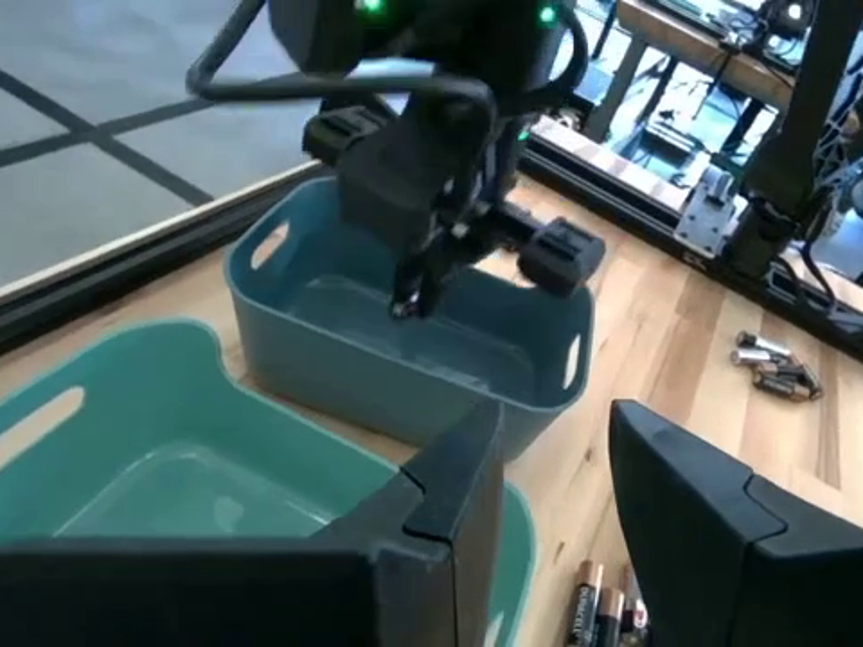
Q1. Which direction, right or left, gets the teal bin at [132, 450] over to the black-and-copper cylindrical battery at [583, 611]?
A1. Right.

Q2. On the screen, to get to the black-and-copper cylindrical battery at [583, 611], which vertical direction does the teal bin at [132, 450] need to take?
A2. Down.

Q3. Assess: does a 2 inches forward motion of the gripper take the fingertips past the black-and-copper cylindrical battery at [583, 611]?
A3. No.

